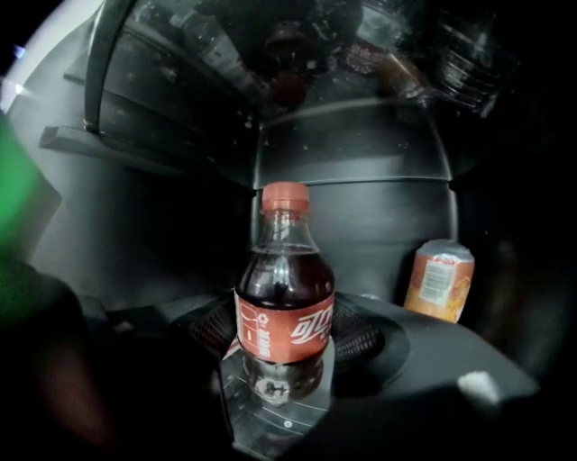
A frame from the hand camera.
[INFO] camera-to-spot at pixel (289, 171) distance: 18.4 cm
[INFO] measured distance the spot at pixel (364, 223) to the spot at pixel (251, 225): 15.7 cm
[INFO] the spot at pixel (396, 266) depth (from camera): 12.4 cm
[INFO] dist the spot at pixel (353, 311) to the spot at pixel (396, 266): 11.3 cm
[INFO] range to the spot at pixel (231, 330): 7.2 cm
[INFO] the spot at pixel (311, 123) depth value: 17.3 cm
